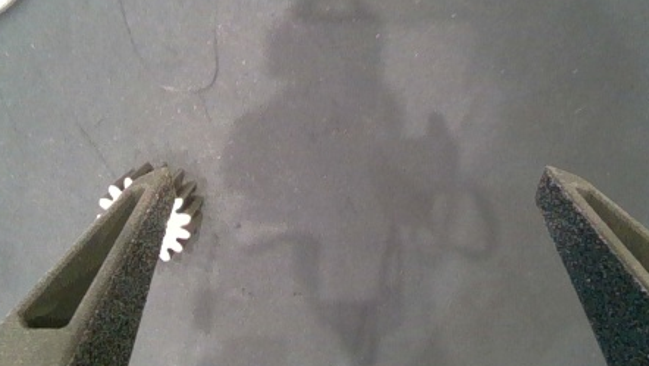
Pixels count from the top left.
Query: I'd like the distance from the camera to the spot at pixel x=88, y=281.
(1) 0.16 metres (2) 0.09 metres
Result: 2
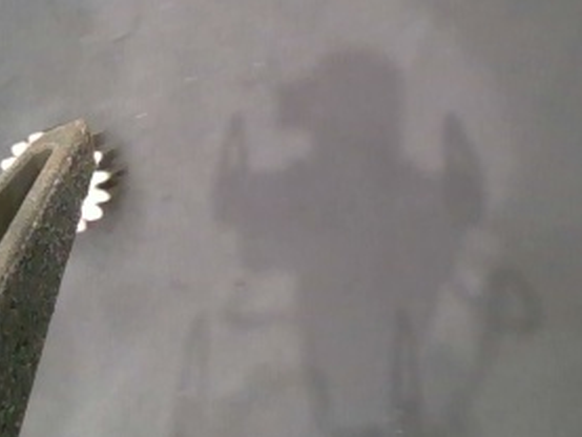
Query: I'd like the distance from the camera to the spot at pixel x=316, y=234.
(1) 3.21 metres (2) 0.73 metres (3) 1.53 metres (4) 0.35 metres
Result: 4
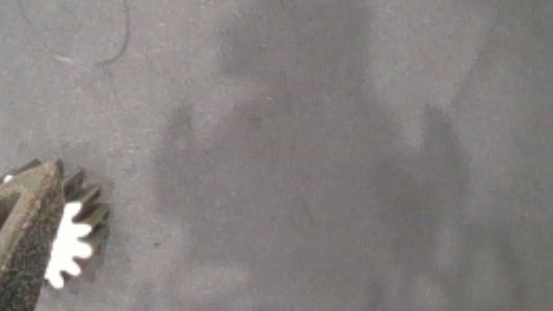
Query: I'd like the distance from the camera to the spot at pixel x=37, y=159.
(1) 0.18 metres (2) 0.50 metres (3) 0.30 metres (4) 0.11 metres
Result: 3
